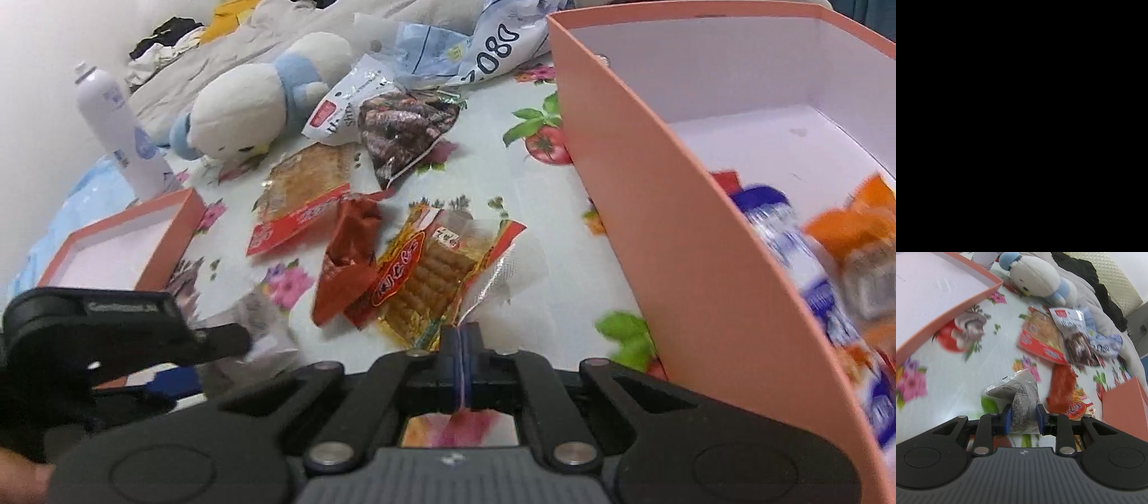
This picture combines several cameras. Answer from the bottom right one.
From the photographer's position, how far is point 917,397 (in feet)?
0.416

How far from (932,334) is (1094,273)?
3.466 feet

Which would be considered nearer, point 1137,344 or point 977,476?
point 977,476

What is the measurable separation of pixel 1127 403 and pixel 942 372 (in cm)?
37.2

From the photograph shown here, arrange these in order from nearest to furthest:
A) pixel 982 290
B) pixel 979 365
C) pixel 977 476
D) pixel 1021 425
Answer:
pixel 977 476 < pixel 1021 425 < pixel 979 365 < pixel 982 290

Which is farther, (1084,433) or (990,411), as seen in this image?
(990,411)

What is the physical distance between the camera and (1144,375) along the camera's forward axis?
27.80 inches

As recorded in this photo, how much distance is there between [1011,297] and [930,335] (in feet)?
0.751

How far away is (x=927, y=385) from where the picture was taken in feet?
0.458

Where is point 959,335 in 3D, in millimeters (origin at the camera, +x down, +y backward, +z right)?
(-63, -193, -93)

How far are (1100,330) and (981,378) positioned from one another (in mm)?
551

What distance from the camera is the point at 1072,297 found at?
36.8 cm

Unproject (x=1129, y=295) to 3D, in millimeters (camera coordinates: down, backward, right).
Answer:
(-1044, -1241, 1372)

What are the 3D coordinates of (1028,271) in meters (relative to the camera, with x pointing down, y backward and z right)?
(-0.251, -0.273, 0.012)

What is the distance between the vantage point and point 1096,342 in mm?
427

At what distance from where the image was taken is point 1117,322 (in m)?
0.624

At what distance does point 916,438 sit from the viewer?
2.30 inches

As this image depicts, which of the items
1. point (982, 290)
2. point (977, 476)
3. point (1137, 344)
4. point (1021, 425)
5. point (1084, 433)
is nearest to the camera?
point (977, 476)

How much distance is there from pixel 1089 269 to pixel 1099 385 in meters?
0.845

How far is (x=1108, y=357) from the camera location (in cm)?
46.6

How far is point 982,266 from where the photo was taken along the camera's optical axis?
25.5 cm

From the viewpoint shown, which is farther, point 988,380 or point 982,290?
point 982,290

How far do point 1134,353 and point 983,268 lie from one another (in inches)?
33.22
